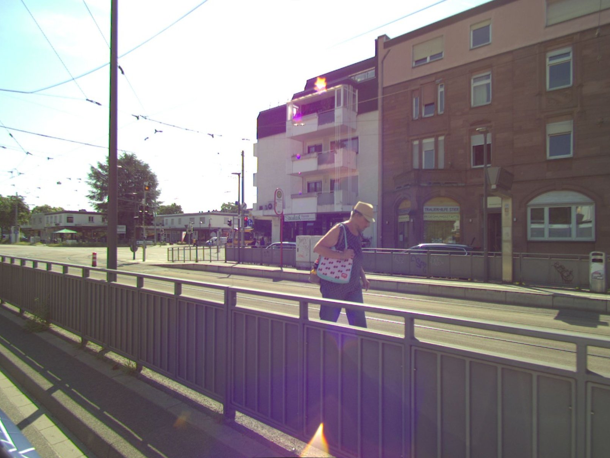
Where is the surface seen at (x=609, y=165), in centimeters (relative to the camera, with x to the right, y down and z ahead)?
(1411, -287, 1788)

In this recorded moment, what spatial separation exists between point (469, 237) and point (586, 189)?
19.0ft

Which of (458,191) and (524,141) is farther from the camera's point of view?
(458,191)

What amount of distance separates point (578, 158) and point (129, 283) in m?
20.8

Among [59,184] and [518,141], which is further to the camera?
[59,184]

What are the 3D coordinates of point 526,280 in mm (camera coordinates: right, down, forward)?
(6579, 1494, 11441)

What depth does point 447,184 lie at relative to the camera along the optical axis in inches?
871

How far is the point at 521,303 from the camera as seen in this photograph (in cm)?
951

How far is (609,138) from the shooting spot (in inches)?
705

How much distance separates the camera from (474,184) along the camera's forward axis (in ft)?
71.0

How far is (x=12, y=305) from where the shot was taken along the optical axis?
22.9ft

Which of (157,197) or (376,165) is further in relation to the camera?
(157,197)

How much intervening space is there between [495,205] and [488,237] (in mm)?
2837

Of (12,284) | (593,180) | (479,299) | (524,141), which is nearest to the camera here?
(12,284)

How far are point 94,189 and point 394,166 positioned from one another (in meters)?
66.8

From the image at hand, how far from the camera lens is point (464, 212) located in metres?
22.0

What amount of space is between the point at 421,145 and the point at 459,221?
203 inches

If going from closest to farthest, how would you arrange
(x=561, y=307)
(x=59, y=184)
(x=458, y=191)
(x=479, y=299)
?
(x=561, y=307), (x=479, y=299), (x=458, y=191), (x=59, y=184)

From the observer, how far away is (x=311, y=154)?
27.1m

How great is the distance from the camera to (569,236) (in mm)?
19086

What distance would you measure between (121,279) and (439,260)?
11794 mm

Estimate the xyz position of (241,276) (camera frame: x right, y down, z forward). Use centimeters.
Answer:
(-270, 196, 1613)

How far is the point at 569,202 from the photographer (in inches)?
749
